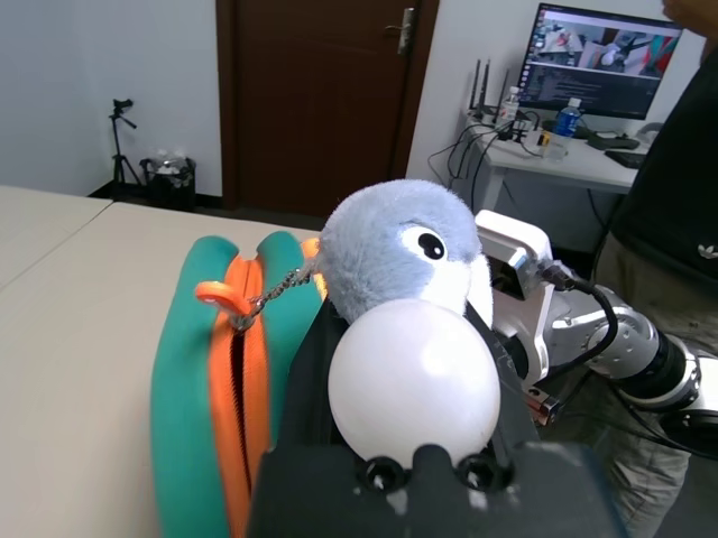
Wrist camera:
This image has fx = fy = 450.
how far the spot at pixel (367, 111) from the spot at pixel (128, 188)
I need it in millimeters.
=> Estimated: 1421 millimeters.
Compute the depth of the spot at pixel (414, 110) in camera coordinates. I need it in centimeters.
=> Somewhere near 218.3 centimeters.
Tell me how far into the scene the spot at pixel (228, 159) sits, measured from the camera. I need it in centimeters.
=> Its depth is about 238.4 centimeters.
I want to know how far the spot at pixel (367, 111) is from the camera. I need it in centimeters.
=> It's about 224.3 centimeters away.
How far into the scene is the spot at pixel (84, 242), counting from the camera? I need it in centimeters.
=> Around 66.2 centimeters.
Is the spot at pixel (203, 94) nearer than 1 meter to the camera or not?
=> no
